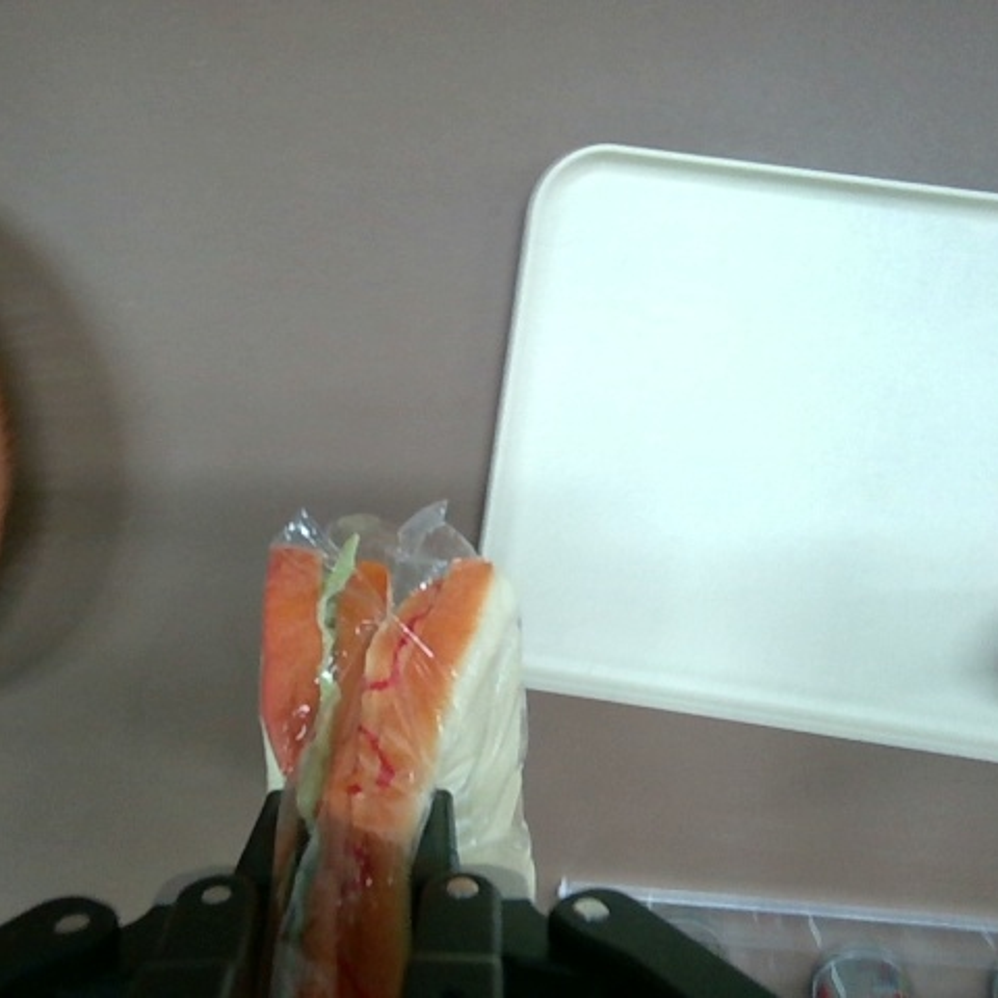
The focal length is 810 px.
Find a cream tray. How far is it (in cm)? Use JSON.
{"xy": [795, 416], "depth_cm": 39.1}
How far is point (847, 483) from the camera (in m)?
0.395
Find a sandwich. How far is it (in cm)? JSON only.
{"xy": [389, 689], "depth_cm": 15.8}
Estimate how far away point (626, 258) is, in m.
0.384
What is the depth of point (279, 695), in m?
0.168
